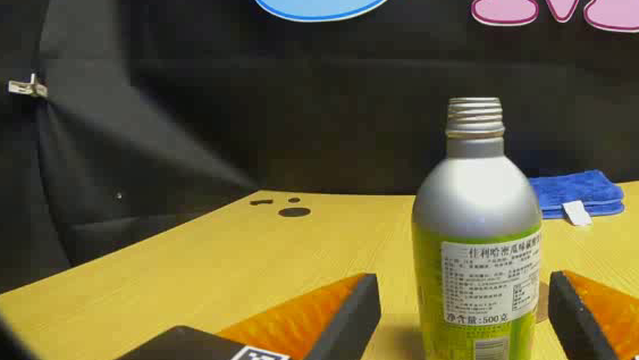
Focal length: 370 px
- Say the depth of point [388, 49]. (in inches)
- about 21.5 in
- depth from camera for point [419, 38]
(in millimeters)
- about 524 mm
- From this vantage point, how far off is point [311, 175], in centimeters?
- about 67.7 cm
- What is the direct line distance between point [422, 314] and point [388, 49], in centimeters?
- about 49.1 cm
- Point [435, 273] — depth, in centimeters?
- about 15.8 cm
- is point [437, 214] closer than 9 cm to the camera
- no
